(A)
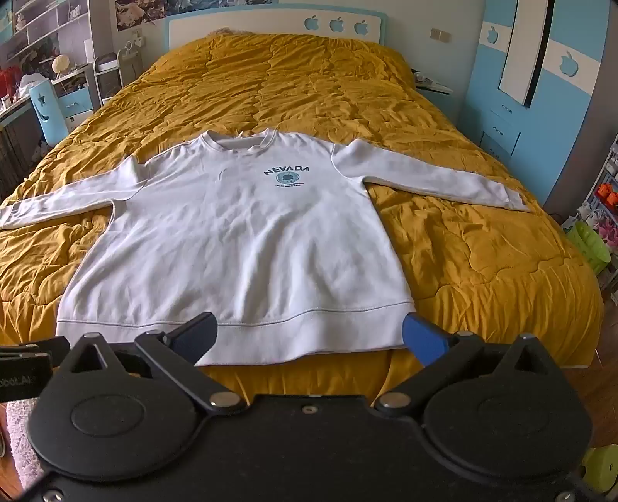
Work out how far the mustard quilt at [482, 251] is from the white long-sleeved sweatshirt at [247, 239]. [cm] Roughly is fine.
About 37 cm.

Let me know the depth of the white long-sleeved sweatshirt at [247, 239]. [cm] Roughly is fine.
About 41 cm.

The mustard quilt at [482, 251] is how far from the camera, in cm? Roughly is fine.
About 40 cm.

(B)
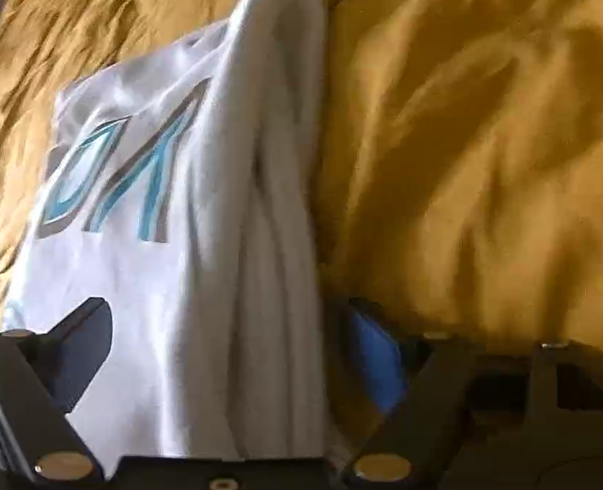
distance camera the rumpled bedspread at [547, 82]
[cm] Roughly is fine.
About 12 cm.

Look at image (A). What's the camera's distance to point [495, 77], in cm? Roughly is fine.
About 140 cm.

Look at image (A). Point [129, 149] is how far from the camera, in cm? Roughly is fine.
About 64 cm.

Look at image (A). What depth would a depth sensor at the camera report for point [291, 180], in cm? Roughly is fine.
About 56 cm.

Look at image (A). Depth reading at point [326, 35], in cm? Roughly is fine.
About 151 cm.

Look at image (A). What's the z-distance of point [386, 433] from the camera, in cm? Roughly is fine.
About 5 cm.

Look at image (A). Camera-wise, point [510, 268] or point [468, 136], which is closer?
Point [510, 268].

